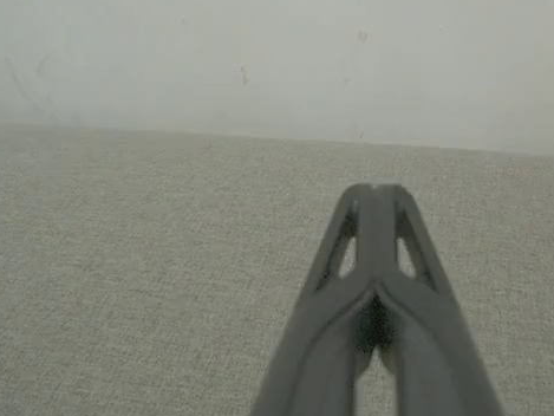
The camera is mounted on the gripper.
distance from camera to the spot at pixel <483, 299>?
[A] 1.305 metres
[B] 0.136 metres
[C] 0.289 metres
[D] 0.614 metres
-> C
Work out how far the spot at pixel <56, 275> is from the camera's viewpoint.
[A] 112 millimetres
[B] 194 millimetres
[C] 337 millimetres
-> C
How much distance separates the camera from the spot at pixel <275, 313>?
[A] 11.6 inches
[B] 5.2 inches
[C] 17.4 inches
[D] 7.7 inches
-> A
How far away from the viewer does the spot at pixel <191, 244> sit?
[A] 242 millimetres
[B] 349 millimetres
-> B
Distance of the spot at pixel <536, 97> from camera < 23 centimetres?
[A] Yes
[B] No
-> B
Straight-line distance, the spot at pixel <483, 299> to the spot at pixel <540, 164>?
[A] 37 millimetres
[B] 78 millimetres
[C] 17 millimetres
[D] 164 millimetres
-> D
